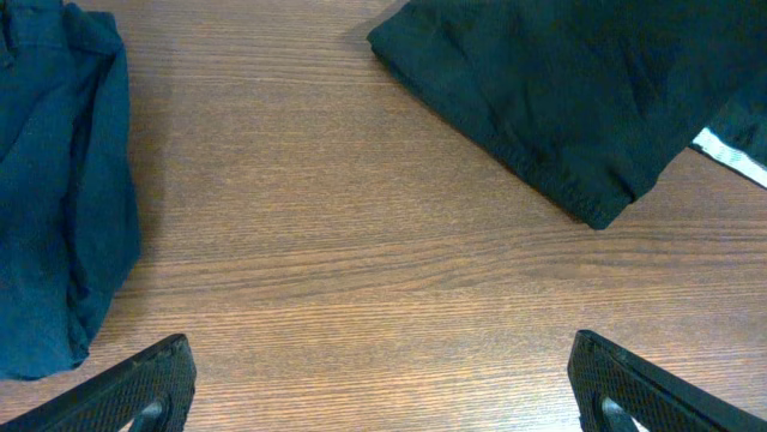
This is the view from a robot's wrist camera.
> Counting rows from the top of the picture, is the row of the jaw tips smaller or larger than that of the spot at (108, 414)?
smaller
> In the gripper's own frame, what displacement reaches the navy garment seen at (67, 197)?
left 19.2 cm, then down 2.0 cm, then forward 14.4 cm
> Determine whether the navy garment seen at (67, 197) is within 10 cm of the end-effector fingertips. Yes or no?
no
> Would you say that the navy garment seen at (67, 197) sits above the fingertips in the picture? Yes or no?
yes
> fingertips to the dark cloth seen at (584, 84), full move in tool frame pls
right 16.8 cm, then up 2.9 cm, then forward 27.1 cm
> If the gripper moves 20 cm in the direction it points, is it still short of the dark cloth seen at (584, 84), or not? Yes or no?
yes
